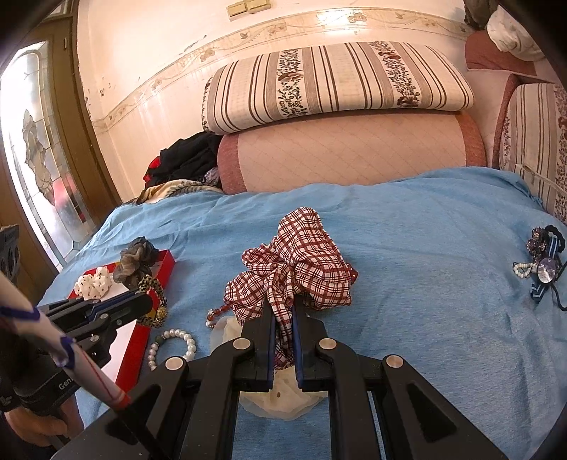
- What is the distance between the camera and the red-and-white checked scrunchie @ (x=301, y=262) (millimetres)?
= 119
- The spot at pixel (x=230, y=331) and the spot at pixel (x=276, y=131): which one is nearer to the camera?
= spot at pixel (x=230, y=331)
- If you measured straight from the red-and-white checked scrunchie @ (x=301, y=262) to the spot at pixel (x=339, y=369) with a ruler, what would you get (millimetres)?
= 66
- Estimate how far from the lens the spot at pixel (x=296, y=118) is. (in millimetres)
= 489
